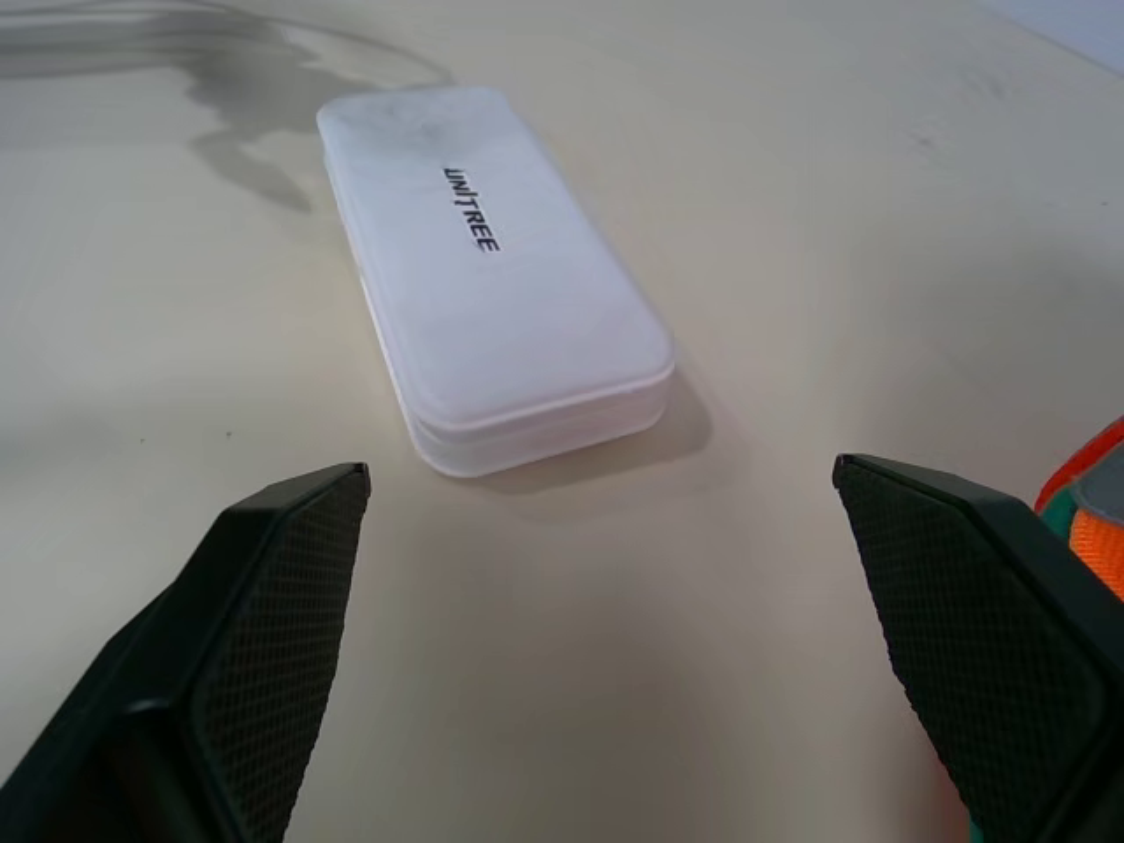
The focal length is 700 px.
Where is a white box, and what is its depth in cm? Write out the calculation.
Location: (520, 276)
Edge pixels: (370, 302), (596, 231)
Size in the image = √((596 − 370)² + (302 − 231)²) = 237 px
Physical size ≈ 7.5 cm
Depth = focal length × physical size ÷ size in the image = 700 × 7.5 ÷ 237 = 22.2 cm
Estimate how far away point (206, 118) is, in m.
0.293
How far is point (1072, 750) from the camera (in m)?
0.057
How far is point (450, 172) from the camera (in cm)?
23.4
